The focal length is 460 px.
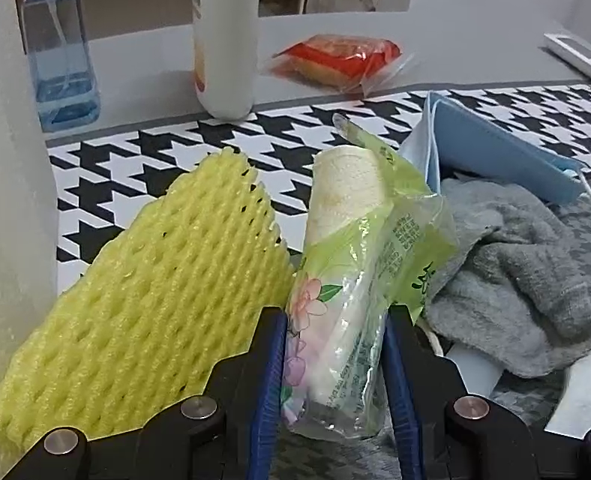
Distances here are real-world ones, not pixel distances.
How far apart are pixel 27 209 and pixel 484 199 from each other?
190mm

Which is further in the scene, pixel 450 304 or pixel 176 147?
pixel 176 147

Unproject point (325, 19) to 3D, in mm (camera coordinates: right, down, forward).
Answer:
(26, -205, 397)

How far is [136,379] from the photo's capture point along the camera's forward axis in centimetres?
10.7

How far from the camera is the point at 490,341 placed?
0.502ft

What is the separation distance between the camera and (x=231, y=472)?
71 millimetres

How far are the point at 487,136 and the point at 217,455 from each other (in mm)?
197

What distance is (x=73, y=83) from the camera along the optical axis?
0.245m

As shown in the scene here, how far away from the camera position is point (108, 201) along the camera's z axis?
0.711 ft

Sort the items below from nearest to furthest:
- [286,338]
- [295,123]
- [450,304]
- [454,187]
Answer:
[286,338] → [450,304] → [454,187] → [295,123]

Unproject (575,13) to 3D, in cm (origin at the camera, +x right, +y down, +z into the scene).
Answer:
(109.3, -87.4, 140.8)

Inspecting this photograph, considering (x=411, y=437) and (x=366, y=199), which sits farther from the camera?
(x=366, y=199)

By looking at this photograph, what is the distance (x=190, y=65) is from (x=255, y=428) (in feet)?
0.970

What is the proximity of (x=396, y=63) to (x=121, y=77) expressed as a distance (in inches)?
7.80

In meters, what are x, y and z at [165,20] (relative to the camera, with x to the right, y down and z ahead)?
(-0.753, -1.208, 2.311)

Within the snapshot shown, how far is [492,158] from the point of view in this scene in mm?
223

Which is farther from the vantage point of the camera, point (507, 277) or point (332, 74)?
point (332, 74)

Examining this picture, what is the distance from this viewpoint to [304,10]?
1.969m

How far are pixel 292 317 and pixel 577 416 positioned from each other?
0.354 ft

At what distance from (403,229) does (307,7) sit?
2.103 m

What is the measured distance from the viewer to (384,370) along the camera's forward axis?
109 millimetres

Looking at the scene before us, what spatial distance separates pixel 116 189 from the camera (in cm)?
22.2

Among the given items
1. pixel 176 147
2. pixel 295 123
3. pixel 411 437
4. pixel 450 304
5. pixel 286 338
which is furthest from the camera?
pixel 295 123
